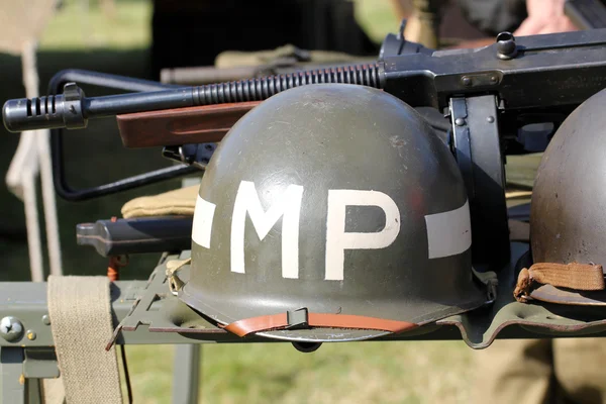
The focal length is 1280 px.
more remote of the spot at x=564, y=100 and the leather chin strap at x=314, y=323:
spot at x=564, y=100
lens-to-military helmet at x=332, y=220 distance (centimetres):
101.5
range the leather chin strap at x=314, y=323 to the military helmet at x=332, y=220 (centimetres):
8.3
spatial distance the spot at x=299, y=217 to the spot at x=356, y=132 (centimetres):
8.7
